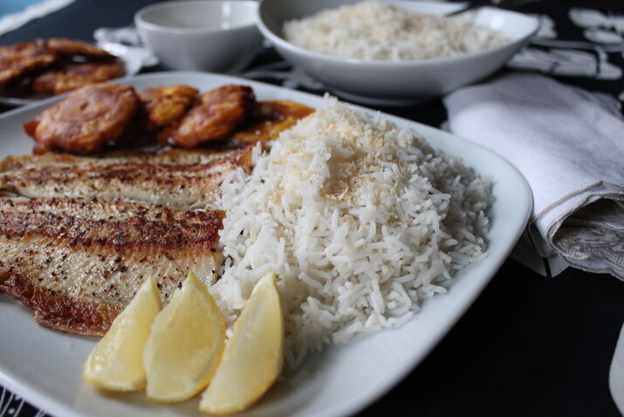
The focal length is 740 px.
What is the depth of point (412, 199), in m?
0.348
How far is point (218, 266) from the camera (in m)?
0.353
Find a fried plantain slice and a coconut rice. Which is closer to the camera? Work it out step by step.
Fried plantain slice: at (85, 120), depth ≈ 46.0 cm
Coconut rice: at (349, 226), depth ≈ 33.8 cm
Compare the depths: 33.8 < 46.0
Closer to the camera: coconut rice
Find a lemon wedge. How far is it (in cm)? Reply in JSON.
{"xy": [250, 354], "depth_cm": 28.4}
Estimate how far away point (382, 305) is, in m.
0.321
